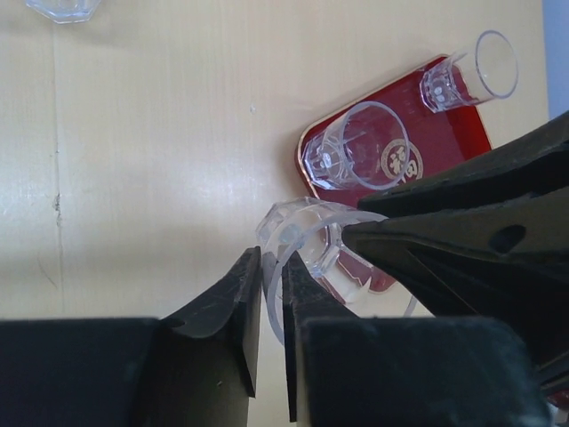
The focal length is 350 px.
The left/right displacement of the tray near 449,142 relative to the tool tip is 19 centimeters right.
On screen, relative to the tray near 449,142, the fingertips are lower.
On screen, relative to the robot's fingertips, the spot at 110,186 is higher.
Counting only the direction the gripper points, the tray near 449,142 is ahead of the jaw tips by 23 centimeters.
